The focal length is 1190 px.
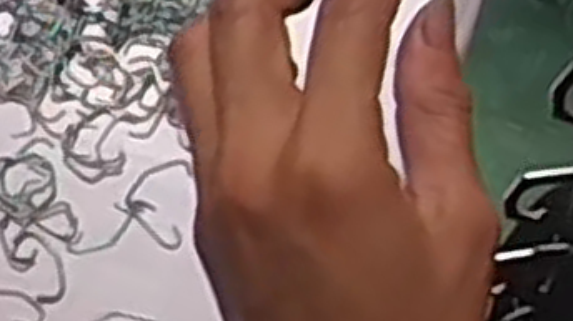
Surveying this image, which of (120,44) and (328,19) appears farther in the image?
(120,44)

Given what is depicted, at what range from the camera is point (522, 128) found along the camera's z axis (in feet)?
5.75

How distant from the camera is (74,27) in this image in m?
0.68

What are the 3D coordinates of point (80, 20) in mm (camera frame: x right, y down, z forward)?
(-117, -79, 681)

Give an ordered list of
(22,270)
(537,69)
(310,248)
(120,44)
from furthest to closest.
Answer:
1. (537,69)
2. (120,44)
3. (22,270)
4. (310,248)

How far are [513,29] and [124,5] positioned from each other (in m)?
1.29

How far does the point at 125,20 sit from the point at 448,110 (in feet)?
1.39

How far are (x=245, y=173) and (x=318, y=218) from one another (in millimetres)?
23

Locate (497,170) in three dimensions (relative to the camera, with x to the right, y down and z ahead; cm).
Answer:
(29.9, 1.4, 169.0)

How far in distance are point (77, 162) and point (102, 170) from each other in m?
0.01

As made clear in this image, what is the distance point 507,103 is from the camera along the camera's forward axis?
1776 mm

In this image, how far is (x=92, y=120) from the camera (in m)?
0.65

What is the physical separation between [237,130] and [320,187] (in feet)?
0.09

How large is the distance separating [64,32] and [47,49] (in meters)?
0.01

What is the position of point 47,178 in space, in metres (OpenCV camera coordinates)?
(-0.124, 0.010, 0.622)

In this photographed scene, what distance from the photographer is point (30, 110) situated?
2.123 feet

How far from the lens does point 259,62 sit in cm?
27.7

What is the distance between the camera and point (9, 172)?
623mm

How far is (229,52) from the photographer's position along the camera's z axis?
27.7 cm

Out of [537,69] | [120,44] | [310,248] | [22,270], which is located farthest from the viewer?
[537,69]

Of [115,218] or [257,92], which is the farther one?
[115,218]

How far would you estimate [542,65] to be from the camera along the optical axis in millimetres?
1843

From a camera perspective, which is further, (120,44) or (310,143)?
(120,44)
